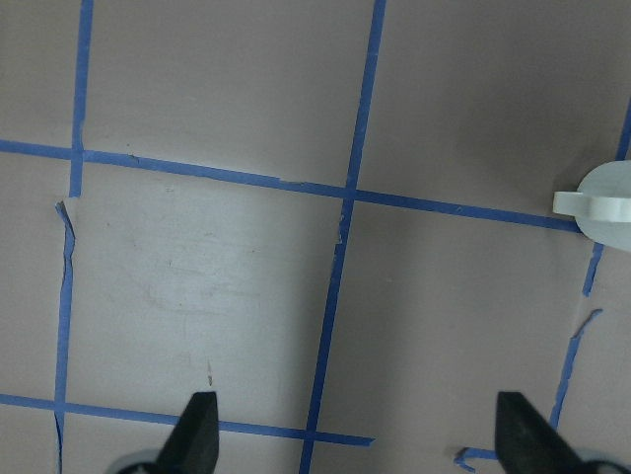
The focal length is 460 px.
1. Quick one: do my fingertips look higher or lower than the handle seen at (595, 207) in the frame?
The fingertips are lower in the frame.
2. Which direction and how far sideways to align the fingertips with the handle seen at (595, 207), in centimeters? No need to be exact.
Maybe 20 cm to the right.
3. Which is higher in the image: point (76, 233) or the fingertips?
In the image, point (76, 233) appears higher than the fingertips.
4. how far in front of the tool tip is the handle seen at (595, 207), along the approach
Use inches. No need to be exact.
8 in along the approach axis.
